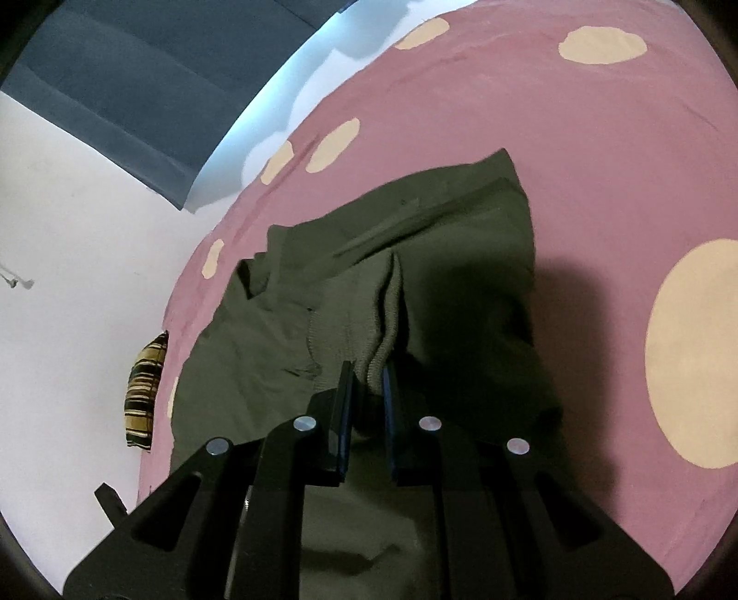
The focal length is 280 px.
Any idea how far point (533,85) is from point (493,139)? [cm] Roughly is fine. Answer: I get 9 centimetres.
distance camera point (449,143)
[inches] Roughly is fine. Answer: Close to 9 inches.
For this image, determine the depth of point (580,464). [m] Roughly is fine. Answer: Roughly 0.08 metres from the viewpoint.
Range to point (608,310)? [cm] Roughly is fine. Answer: Around 10 centimetres.
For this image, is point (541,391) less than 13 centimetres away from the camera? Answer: yep
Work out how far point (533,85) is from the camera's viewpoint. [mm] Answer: It's 175 millimetres away.
